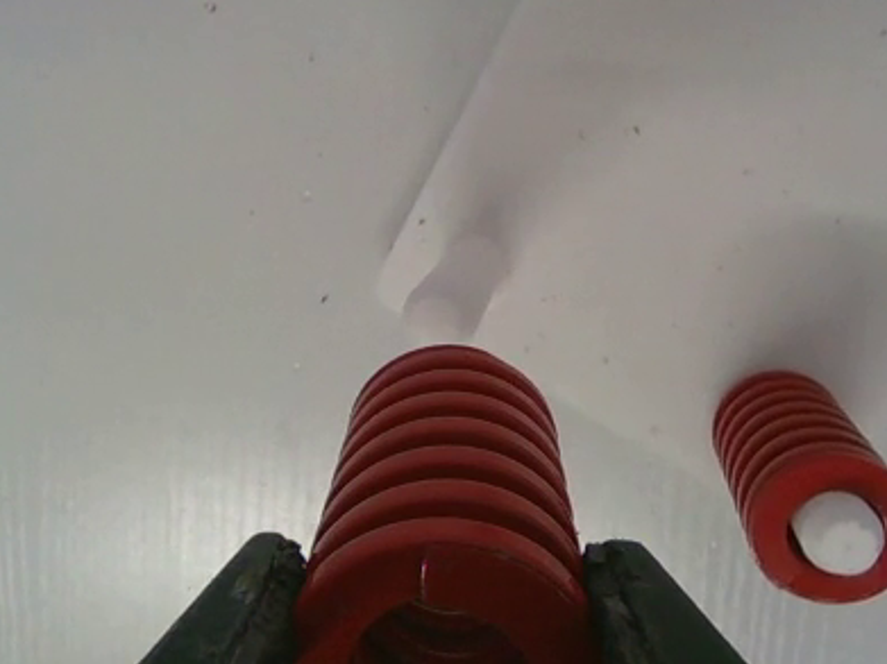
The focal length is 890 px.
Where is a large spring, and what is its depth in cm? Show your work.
Pixel: (427, 495)
Endpoints: (307, 581), (579, 581)
Apparent span = 579 - 307 = 272 px
Real span ≈ 2.5 cm
Depth = focal length × real span / apparent span = 890 × 2.5 / 272 = 8.2 cm
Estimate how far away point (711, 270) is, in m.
0.22
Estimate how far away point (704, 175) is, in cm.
21.2
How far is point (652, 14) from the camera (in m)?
0.21
